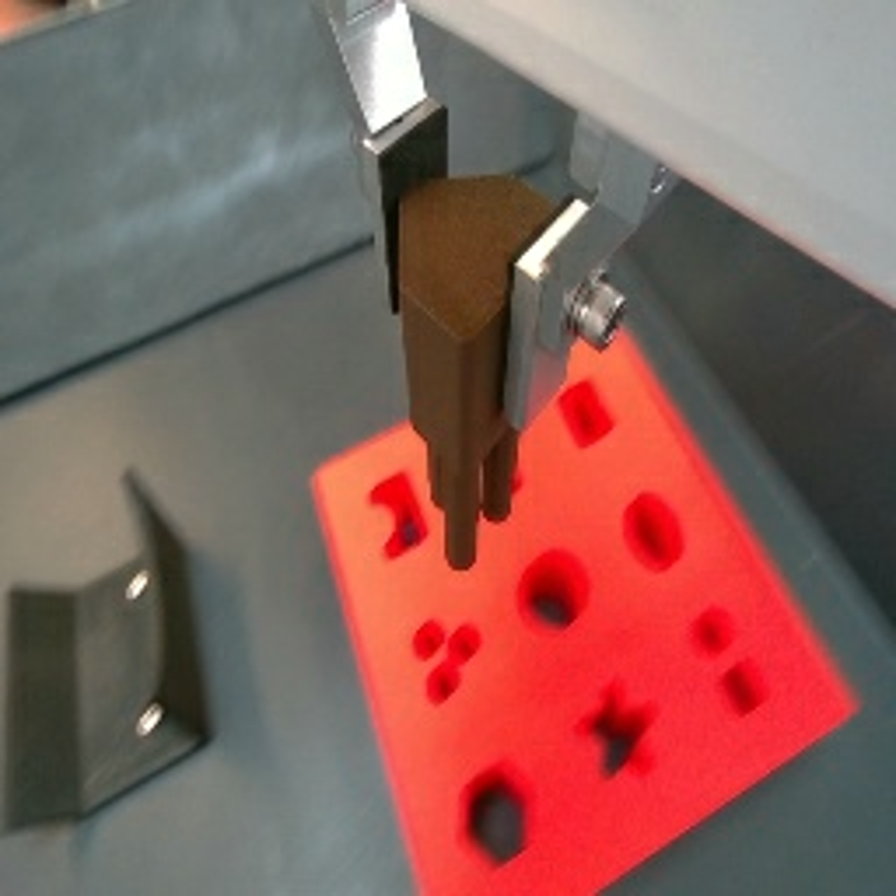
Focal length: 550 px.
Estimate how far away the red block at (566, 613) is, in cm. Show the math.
Actual span ≈ 23.0 cm
Opposite edges: (380, 726), (737, 512)
Span in pixels = sqrt((737 - 380)^2 + (726 - 512)^2) = 416 px
Depth = focal length * actual span / span in pixels = 550 * 23.0 / 416 = 30.4 cm
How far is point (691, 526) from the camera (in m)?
0.326
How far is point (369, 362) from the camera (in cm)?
46.7
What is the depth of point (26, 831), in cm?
32.9
